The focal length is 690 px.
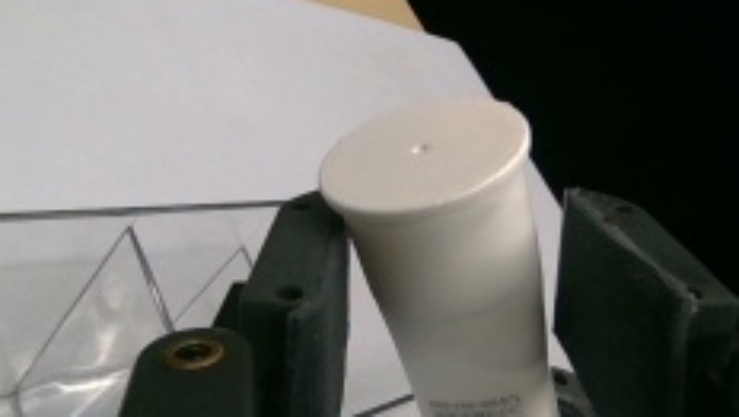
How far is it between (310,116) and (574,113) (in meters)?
0.721

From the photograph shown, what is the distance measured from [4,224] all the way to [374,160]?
8.6 centimetres

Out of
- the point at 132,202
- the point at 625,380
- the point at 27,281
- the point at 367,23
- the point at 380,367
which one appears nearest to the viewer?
the point at 625,380

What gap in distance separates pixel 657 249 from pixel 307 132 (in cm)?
32.0

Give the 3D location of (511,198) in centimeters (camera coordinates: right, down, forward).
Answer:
(2.0, -0.1, 9.5)

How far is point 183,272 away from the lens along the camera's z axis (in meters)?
0.190

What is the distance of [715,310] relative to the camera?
73 mm

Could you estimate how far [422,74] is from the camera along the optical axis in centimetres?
51.8

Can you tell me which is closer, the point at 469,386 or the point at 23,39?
the point at 469,386

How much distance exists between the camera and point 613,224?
9.1 cm

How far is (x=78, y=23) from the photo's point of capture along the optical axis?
0.332 metres

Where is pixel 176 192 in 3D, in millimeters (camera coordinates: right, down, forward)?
(-84, -7, 309)

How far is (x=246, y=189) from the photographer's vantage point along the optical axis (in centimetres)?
33.6

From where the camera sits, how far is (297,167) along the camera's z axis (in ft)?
1.215

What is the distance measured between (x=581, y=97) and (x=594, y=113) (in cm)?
3.3

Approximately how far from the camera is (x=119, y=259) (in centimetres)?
16.9

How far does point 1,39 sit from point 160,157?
79 mm

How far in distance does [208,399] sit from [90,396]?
0.192 metres

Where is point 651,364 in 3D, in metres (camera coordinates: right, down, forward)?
(0.033, 0.018, 0.079)

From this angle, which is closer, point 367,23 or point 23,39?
point 23,39

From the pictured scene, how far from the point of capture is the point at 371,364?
320mm

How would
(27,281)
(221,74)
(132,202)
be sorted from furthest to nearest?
(221,74) > (132,202) > (27,281)

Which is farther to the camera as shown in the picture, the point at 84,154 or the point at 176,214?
the point at 84,154
